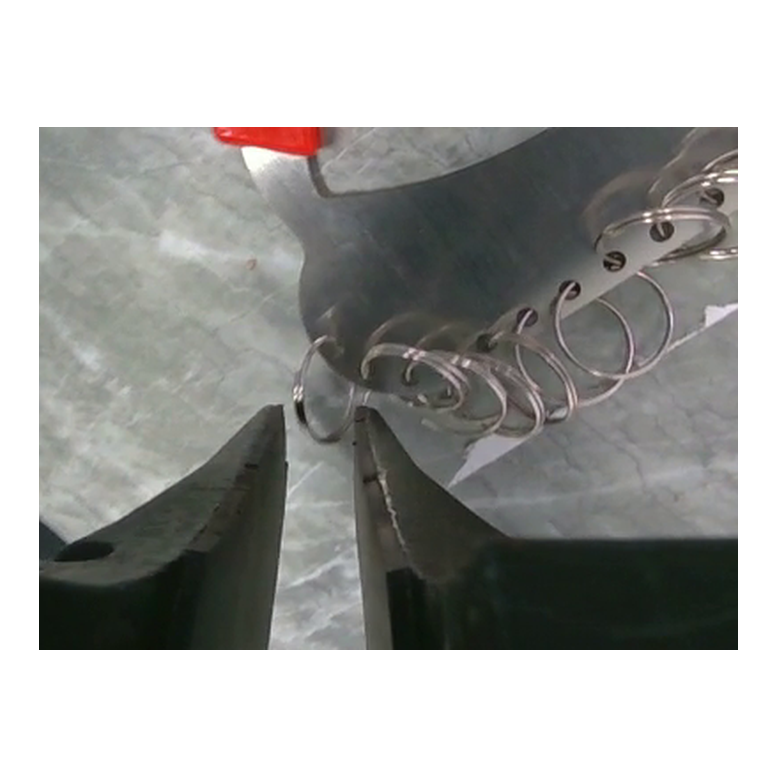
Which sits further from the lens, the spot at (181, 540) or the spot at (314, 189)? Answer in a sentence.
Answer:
From the camera's viewpoint, the farther of the spot at (314, 189) and the spot at (181, 540) is the spot at (314, 189).
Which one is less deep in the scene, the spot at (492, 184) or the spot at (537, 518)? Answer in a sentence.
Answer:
Of the spot at (537, 518) and the spot at (492, 184), the one nearer the lens is the spot at (492, 184).
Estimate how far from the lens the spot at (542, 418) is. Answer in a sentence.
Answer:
Looking through the camera, the spot at (542, 418) is about 0.158 m away.
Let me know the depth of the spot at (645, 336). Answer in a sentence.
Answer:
Relative to the camera, the spot at (645, 336) sits at a depth of 0.148 m.
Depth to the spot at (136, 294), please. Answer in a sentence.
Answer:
The scene depth at the spot at (136, 294) is 0.155 m.
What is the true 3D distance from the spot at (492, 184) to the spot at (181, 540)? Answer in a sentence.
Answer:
A string stretched from the spot at (492, 184) to the spot at (181, 540) would measure 0.092 m.
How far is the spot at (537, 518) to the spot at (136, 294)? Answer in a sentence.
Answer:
A string stretched from the spot at (537, 518) to the spot at (136, 294) would measure 0.109 m.
